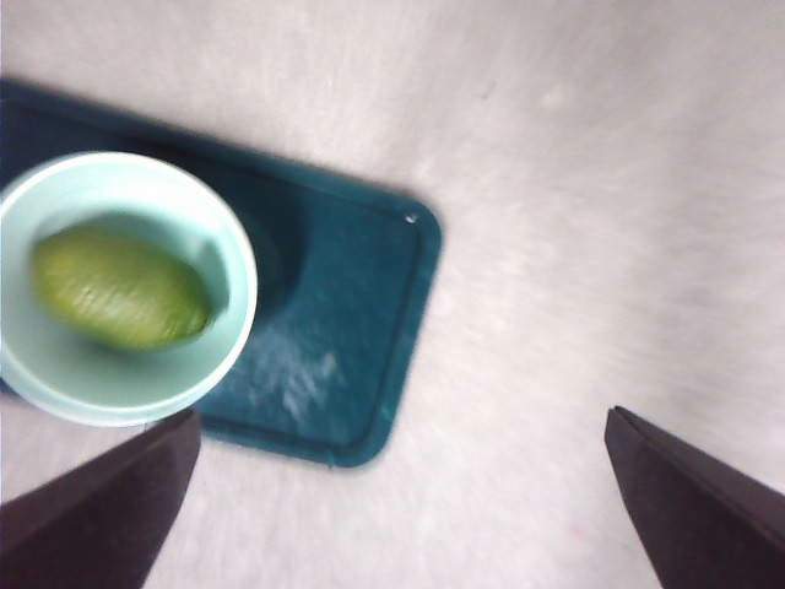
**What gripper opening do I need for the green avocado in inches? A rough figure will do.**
2 in

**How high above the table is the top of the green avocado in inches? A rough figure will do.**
2 in

